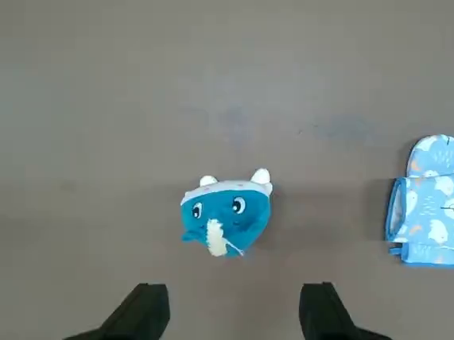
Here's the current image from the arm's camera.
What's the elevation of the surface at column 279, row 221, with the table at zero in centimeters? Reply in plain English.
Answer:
Its height is 0.0 cm.
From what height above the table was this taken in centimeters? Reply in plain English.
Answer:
The camera is at 60.1 cm.
